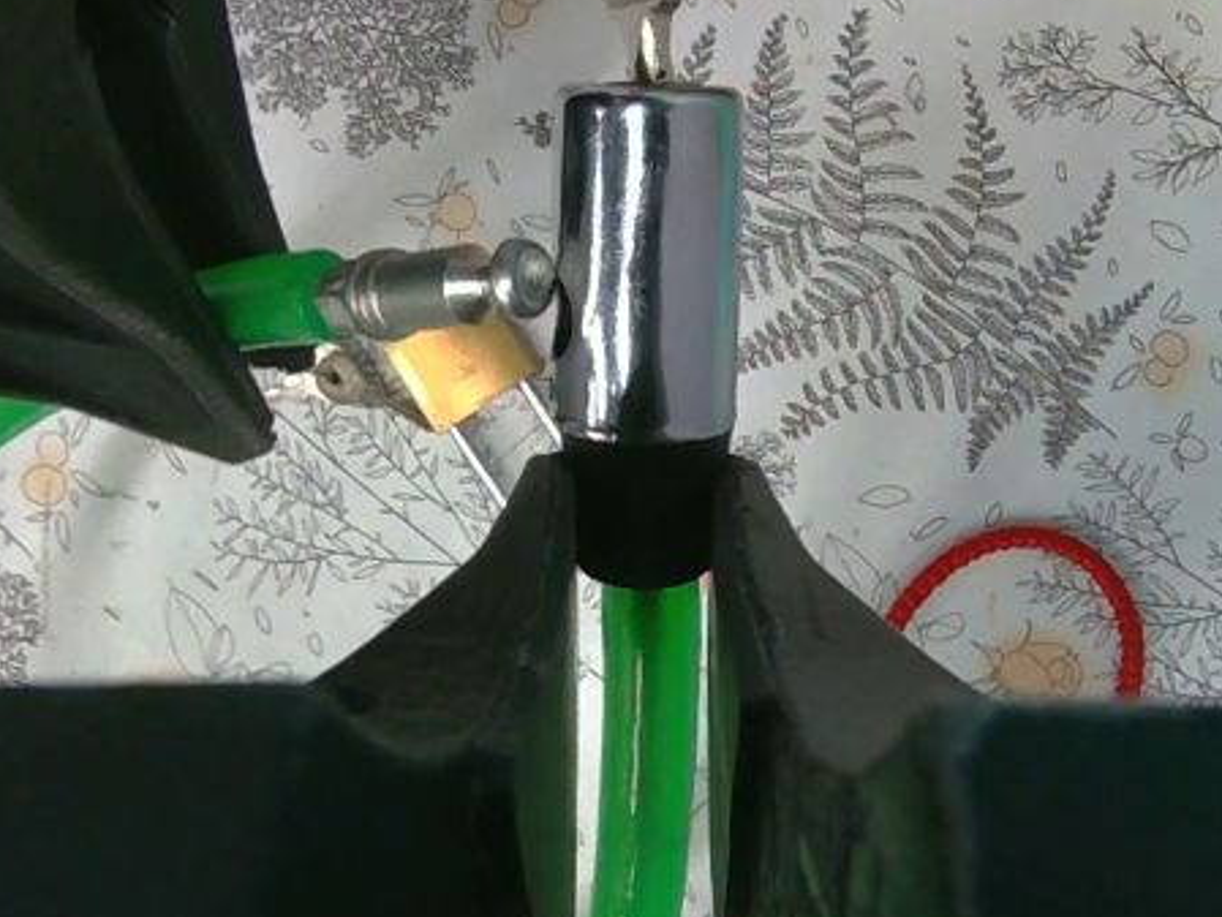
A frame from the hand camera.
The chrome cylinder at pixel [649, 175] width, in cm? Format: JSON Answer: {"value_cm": 2.0}
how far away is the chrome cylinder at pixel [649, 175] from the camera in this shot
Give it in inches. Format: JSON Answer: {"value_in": 5.0}
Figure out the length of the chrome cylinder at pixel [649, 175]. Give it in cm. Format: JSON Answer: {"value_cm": 3.9}
